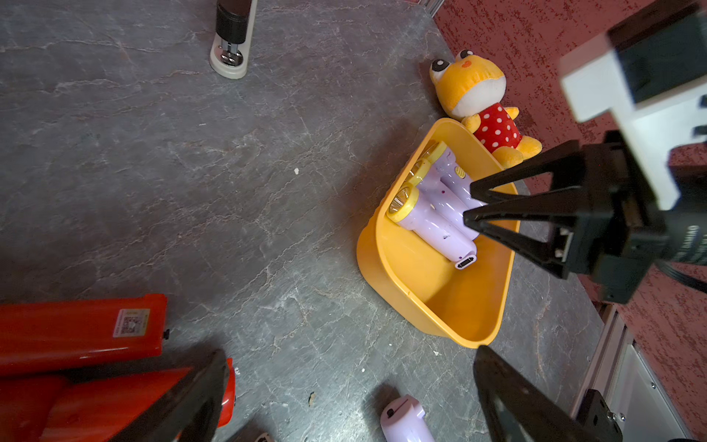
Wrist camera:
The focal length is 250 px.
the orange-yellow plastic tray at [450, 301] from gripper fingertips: 24.2 cm
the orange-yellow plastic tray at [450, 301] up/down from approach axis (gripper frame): down 13.1 cm
